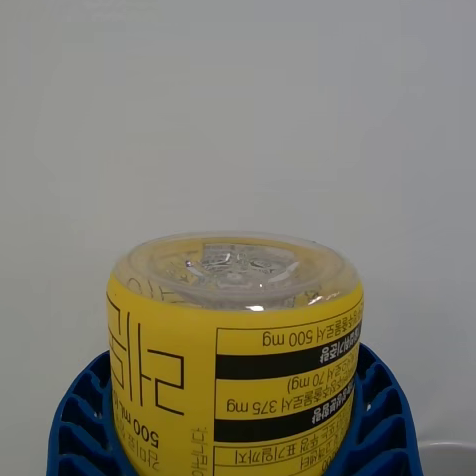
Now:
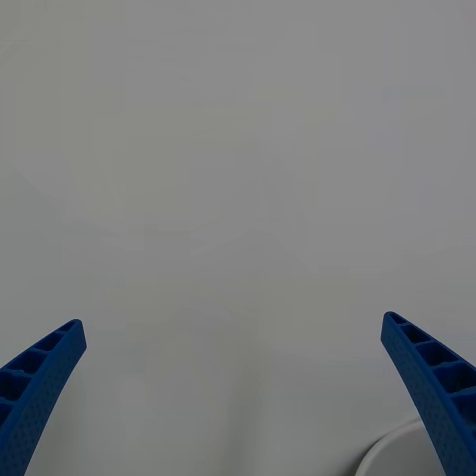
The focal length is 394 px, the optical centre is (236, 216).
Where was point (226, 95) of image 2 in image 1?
[187, 129]
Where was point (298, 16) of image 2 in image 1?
[256, 50]
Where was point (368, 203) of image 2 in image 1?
[337, 229]
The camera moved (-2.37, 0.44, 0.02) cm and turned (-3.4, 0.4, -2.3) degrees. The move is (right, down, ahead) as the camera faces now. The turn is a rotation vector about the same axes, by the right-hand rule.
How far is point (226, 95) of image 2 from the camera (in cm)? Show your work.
Match in image 1: (187, 129)
Lens distortion: small
With the camera's turn undone = (187, 129) rotated by (3.4, -0.4, 2.3) degrees = (187, 102)
Disparity in x = 187 - 226 = -39 px
Pixels from centre = 187 - 236 = -49 px
Depth = (focal length * move right - pixels from centre * move ahead) / disparity = (394 * (-2.37) - (-49) * 0.02) / (-39) = (-933.78 - (-0.98)) / (-39) = -932.8 / (-39) = 23.9 cm
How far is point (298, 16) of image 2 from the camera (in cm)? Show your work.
Match in image 1: (256, 50)
Lens distortion: small
With the camera's turn undone = (256, 50) rotated by (3.4, -0.4, 2.3) degrees = (261, 23)
Disparity in x = 261 - 298 = -37 px
Pixels from centre = 261 - 236 = 25 px
Depth = (focal length * move right - pixels from centre * move ahead) / disparity = (394 * (-2.37) - 25 * 0.02) / (-37) = (-933.78 - 0.5) / (-37) = -934.28 / (-37) = 25.3 cm
